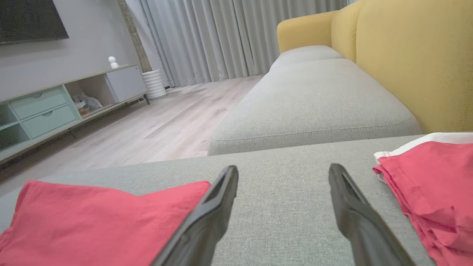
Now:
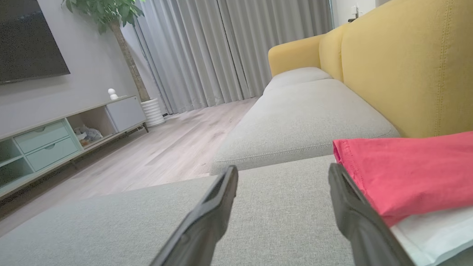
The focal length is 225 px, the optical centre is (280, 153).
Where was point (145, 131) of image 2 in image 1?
[146, 103]
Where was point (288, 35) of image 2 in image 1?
[299, 9]
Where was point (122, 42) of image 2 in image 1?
[124, 7]
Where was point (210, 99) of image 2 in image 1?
[213, 74]
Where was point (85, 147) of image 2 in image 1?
[83, 116]
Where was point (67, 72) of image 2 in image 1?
[66, 36]
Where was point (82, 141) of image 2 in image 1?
[81, 109]
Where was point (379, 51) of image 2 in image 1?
[402, 28]
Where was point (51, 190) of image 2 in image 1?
[49, 158]
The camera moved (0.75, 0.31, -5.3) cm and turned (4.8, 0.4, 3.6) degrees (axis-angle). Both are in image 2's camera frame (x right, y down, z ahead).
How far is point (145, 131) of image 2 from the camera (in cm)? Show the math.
In image 1: (146, 103)
Lens distortion: small
With the camera's turn undone = (146, 103) rotated by (-4.8, -0.4, -3.6) degrees = (143, 131)
Disparity in x = 143 − 145 = -2 px, too small to triangulate
Estimated depth ≈ 296.7 cm
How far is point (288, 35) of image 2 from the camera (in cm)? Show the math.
In image 1: (299, 9)
Lens distortion: small
With the camera's turn undone = (299, 9) rotated by (-4.8, -0.4, -3.6) degrees = (288, 34)
Disparity in y = 34 − 35 = -1 px, too small to triangulate
Estimated depth ≈ 331.1 cm
